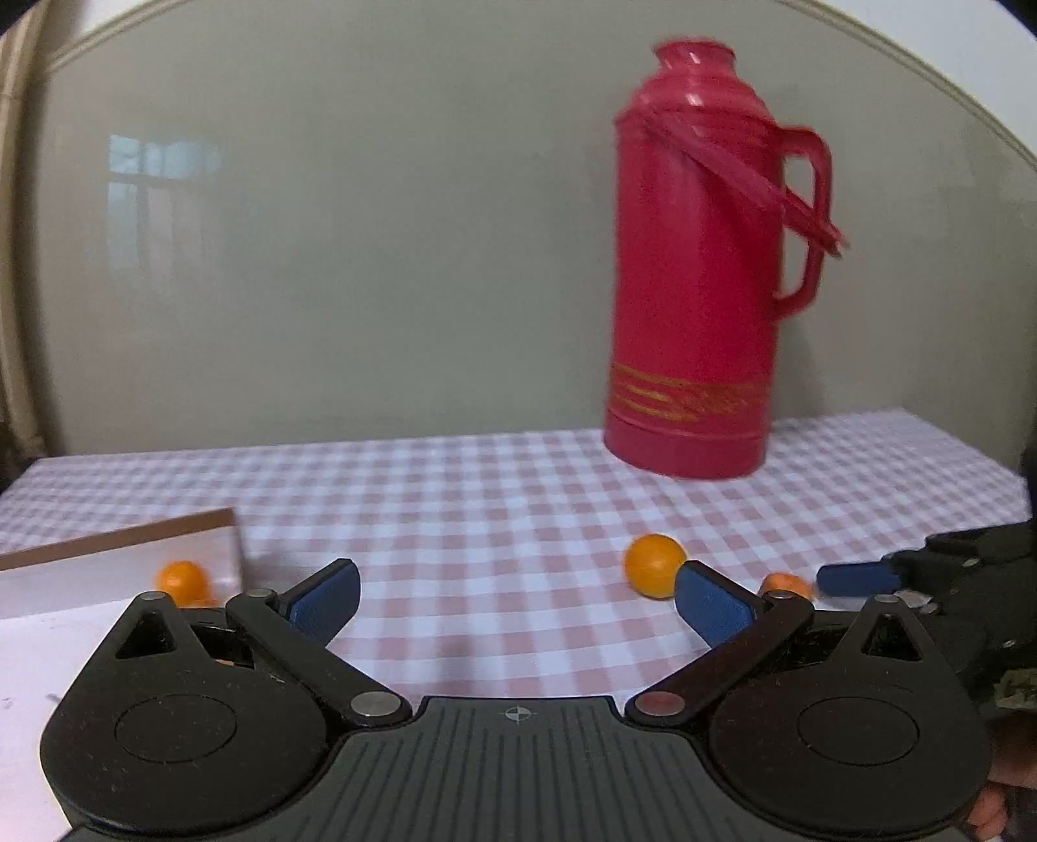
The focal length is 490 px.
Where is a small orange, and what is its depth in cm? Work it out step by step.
Location: (653, 559)
Edges: (641, 594), (663, 535)
Apparent size = √((663 − 641)² + (594 − 535)²) = 63 px
True size ≈ 3.3 cm
Distance from the camera = focal length × true size ÷ apparent size = 490 × 3.3 ÷ 63 = 25.7 cm
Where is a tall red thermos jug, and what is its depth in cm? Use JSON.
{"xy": [704, 208], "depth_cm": 29.6}
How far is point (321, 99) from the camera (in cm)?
35.2
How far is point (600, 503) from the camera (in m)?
0.341
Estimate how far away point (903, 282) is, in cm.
48.3
